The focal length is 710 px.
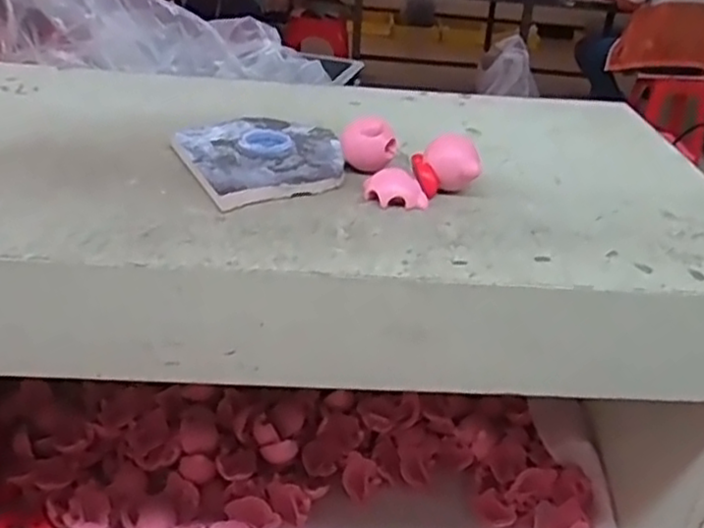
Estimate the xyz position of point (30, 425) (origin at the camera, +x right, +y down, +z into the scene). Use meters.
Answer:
(-0.255, 0.128, 0.576)

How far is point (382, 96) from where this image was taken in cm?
52.3

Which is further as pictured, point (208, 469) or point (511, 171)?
point (208, 469)

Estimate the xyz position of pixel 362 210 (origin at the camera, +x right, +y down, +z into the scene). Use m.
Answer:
(0.005, -0.026, 0.346)

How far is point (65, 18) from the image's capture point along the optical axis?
0.916 meters

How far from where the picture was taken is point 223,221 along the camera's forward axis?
1.081ft

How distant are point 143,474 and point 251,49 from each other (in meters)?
0.670

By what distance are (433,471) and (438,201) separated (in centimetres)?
27.9

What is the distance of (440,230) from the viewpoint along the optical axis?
0.334 meters

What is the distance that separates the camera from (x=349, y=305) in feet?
0.997

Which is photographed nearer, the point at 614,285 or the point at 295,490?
the point at 614,285

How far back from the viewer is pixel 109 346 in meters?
0.311

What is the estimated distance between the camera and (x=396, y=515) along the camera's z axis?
0.530 m

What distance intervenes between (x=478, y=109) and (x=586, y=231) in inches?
7.97

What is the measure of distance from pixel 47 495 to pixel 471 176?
373 mm

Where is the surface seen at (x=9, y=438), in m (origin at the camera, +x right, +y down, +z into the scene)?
(-0.261, 0.133, 0.553)

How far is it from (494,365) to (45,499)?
353mm

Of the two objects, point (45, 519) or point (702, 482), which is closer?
point (702, 482)

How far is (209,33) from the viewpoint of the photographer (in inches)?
39.90

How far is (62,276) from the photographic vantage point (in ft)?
0.968

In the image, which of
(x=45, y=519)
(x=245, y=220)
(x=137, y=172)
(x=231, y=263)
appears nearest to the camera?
(x=231, y=263)

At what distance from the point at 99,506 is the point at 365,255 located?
0.307 metres

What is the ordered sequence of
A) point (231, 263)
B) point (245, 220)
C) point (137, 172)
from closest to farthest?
1. point (231, 263)
2. point (245, 220)
3. point (137, 172)
